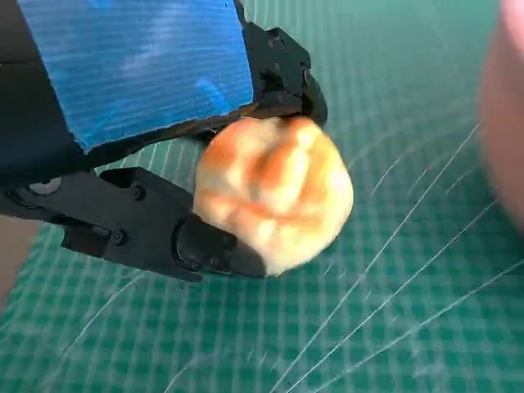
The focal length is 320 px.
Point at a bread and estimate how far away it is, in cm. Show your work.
Position in the image: (275, 187)
Edge pixels: (217, 136), (335, 237)
Size in pixels = sqrt((335 - 217)^2 + (237 - 136)^2) = 155 px
Physical size ≈ 6.8 cm
Depth = focal length * physical size / size in pixels = 320 * 6.8 / 155 = 14.0 cm
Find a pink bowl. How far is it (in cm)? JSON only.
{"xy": [503, 77], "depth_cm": 11.7}
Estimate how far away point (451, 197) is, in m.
0.18
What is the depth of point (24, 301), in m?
0.17
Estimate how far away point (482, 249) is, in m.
0.16
